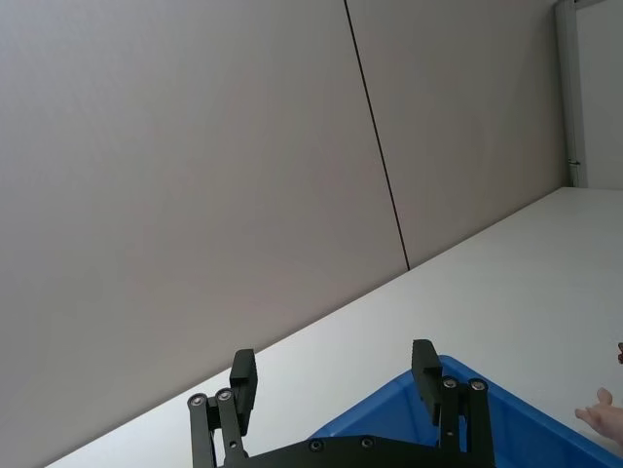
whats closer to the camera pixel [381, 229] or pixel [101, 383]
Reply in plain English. Pixel [101, 383].
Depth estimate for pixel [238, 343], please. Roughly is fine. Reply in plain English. Approximately 54 cm.
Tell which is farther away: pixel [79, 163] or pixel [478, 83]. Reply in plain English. Probably pixel [478, 83].
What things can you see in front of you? A blue bin, a white table, grey panels, part of a hand, and your gripper
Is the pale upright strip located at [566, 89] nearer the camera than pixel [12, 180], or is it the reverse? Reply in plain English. Pixel [12, 180] is nearer the lens.
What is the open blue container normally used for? It is normally used for holding or storing items.
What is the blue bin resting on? The white table
